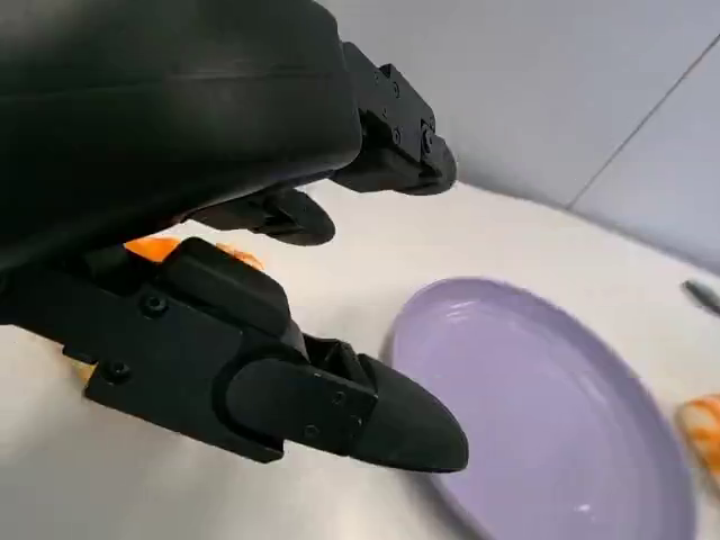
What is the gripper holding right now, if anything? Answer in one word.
Nothing

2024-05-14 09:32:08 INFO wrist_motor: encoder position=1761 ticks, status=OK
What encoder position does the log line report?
1761 ticks

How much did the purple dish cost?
The photo can't tell me what the purple dish cost.

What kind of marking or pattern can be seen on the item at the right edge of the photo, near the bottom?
It has orange and pale, whitish patches or stripes.

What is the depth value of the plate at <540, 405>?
Around 29.5cm

